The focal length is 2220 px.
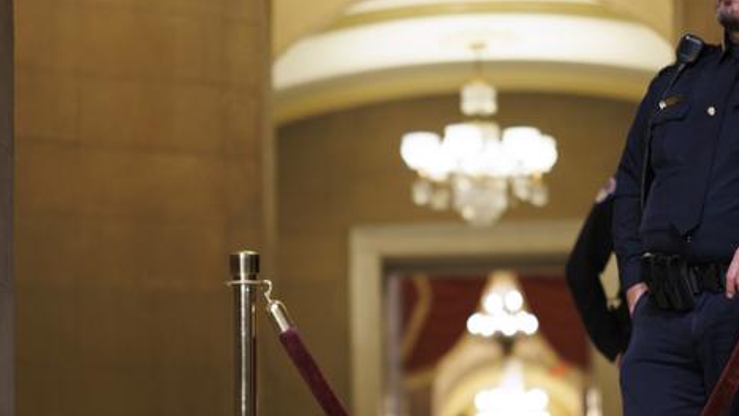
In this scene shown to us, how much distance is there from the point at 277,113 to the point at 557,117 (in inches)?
81.3

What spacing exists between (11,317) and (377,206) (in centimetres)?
1110

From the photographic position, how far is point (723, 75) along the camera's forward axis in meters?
5.20

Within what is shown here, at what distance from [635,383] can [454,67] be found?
10957mm

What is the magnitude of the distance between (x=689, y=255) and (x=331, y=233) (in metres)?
11.4

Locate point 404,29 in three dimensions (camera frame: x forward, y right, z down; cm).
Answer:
(1503, 24, -121)

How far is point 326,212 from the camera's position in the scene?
16.5 meters

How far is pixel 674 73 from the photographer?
17.5 ft

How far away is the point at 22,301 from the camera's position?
1078 centimetres

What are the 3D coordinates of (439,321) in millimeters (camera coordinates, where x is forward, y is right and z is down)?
(24248, 760, 1244)

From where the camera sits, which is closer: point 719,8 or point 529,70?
point 719,8

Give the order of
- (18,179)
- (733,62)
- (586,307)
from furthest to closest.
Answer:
(18,179) > (586,307) > (733,62)

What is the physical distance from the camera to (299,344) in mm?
5210

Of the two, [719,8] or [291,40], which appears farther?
[291,40]

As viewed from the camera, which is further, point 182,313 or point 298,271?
point 298,271

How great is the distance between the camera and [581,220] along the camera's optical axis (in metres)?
16.1

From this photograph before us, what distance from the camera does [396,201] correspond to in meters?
16.4

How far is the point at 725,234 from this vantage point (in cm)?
502

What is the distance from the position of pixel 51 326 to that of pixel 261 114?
164 centimetres

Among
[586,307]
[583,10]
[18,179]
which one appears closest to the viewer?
[586,307]

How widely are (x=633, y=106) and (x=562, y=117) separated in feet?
1.87

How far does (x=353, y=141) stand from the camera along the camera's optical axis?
54.2 ft

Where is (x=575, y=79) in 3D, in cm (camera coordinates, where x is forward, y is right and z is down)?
(1610, 149, -93)
